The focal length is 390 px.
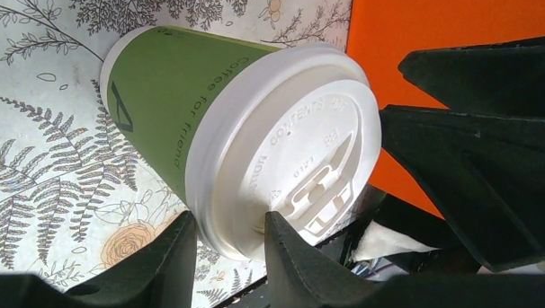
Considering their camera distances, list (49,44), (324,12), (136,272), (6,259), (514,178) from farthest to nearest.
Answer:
(324,12) > (6,259) > (49,44) > (514,178) > (136,272)

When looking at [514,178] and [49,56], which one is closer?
[514,178]

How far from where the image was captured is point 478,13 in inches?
10.79

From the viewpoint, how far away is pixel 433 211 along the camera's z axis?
366 mm

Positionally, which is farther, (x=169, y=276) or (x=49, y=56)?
(x=49, y=56)

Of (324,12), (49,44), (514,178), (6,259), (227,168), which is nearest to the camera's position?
(227,168)

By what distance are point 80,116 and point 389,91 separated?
9.84 inches

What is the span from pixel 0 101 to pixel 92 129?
1.85 inches

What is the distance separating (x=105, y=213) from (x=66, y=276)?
0.047m

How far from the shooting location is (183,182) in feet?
0.445

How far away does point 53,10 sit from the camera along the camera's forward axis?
167mm

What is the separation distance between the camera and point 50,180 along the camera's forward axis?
0.644 ft

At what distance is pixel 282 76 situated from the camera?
0.123m

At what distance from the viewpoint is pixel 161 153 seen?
148 millimetres

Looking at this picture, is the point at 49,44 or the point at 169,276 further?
the point at 49,44

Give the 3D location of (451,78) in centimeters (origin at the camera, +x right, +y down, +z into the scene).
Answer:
(8.5, -3.6, 19.4)

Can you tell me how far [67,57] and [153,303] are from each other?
0.154 metres

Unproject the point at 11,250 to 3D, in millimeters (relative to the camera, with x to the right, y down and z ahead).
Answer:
(-141, 52, 194)

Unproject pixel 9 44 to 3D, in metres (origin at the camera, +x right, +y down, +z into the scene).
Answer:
(-0.115, -0.048, 0.159)

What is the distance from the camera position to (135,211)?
24.7cm

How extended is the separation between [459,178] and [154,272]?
0.415 ft

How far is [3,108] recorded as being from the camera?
166 mm
